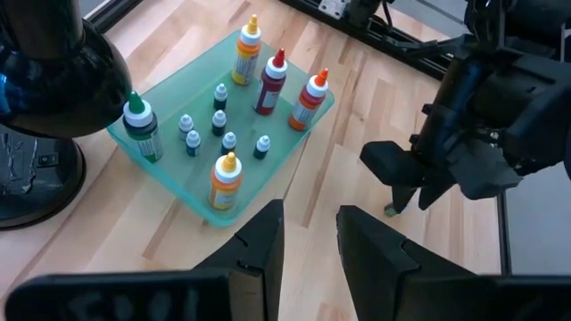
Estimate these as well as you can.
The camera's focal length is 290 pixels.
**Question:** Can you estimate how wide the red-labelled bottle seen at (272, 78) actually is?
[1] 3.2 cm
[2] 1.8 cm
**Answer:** [1] 3.2 cm

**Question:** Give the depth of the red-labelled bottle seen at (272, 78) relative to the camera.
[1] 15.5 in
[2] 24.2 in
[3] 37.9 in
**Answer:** [1] 15.5 in

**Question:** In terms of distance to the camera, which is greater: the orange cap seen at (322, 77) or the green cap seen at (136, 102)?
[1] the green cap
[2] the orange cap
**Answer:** [2] the orange cap

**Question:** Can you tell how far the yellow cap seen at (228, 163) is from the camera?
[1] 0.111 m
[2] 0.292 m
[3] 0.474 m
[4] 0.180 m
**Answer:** [2] 0.292 m

